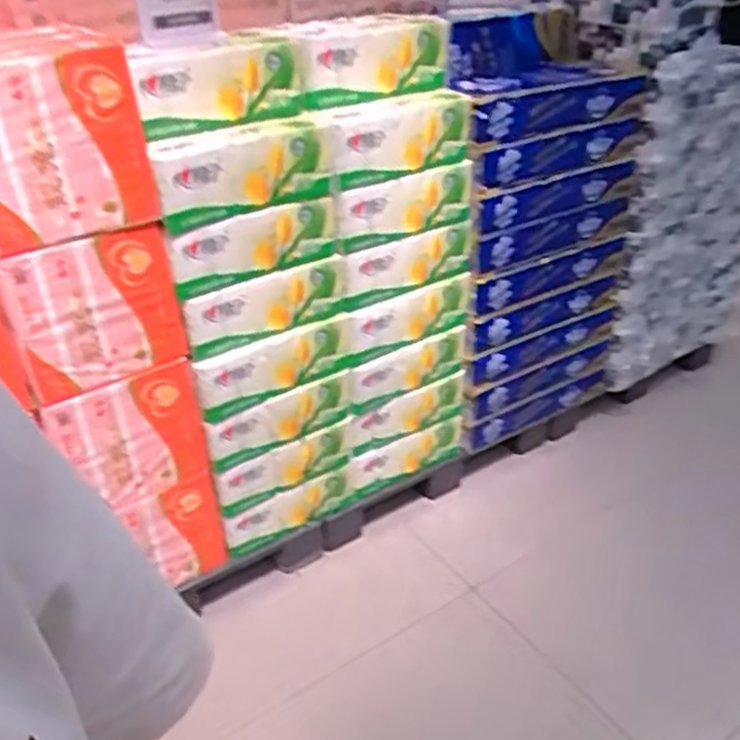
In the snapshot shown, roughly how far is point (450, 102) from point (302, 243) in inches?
17.86

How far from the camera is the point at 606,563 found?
2059 millimetres

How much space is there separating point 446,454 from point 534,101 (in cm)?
94.3

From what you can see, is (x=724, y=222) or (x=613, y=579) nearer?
(x=613, y=579)

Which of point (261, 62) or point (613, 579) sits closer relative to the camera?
point (261, 62)

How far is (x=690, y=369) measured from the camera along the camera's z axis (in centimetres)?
273.1

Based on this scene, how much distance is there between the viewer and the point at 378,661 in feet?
6.040

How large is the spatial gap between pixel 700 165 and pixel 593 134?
1.553 ft

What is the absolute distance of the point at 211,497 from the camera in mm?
1722

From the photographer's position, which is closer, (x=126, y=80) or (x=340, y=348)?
(x=126, y=80)

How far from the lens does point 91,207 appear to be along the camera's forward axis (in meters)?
1.311

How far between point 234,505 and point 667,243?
1.395 metres

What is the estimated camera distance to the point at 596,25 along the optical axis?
209.7 centimetres

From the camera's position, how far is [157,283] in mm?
1441

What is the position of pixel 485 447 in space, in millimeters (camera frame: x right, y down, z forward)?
(336, 226, 2204)

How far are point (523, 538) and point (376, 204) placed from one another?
104.3 cm

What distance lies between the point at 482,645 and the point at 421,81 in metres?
1.322

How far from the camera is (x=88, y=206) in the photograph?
1.307m

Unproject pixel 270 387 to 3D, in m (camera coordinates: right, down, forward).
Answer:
(-0.214, 0.037, 1.636)

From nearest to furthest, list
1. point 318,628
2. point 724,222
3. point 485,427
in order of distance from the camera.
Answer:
1. point 318,628
2. point 485,427
3. point 724,222

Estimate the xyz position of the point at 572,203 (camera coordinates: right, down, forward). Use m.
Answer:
(0.525, -0.430, 1.977)

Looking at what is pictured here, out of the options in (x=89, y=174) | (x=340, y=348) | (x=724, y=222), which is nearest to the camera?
(x=89, y=174)

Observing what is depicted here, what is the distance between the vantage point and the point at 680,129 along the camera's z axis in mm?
2117
